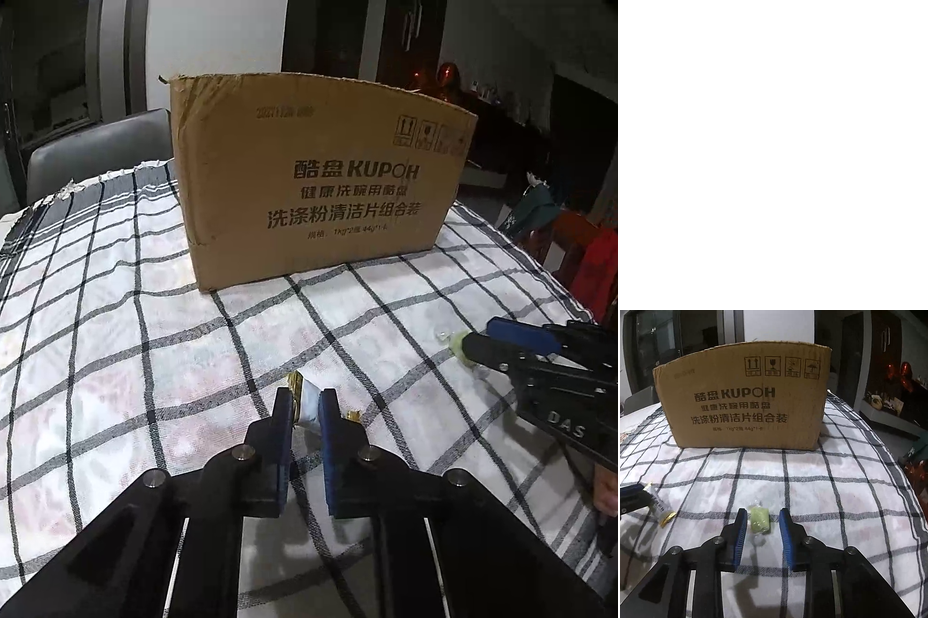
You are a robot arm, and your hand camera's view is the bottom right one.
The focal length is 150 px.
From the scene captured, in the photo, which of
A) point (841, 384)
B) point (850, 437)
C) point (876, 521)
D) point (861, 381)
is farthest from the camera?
point (841, 384)

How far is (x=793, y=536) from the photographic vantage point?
0.083 meters

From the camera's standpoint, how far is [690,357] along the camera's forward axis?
0.116 meters

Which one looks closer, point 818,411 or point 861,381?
point 818,411

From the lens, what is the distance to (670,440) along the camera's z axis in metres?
0.241

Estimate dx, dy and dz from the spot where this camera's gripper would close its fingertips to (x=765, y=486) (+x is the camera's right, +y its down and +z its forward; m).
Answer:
(-0.002, -0.018, 0.040)

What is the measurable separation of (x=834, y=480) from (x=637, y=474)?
0.315 metres

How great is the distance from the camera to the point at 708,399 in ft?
0.520

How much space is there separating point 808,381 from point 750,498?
0.146 metres

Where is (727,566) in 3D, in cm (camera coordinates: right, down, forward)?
(-2.3, 5.1, 5.7)

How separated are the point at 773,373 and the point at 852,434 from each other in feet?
0.678

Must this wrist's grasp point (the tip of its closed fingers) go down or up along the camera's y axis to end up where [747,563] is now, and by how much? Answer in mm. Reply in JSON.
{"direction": "down", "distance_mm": 41}

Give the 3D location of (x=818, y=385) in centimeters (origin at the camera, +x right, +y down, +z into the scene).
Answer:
(5.2, -9.0, 14.5)

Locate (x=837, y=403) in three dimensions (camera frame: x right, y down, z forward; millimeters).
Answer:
(206, -195, 410)

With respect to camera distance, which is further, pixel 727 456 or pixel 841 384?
pixel 841 384

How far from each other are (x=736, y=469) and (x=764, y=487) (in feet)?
0.156

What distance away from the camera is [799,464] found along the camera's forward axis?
0.195 meters

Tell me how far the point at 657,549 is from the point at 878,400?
7.945ft

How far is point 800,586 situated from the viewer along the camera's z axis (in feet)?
0.286

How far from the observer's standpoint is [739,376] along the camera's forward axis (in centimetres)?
14.0

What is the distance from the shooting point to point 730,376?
139mm

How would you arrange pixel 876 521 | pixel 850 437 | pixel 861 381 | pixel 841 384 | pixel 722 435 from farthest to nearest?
pixel 841 384 > pixel 861 381 > pixel 850 437 > pixel 722 435 > pixel 876 521

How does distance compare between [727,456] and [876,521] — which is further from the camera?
[727,456]

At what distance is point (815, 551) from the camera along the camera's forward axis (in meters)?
0.067

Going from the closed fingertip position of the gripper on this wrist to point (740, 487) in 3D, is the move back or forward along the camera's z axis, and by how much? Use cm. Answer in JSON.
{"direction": "forward", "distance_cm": 3.8}

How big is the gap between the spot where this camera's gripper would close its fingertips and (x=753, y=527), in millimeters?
17

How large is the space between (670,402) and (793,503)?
21.2 centimetres
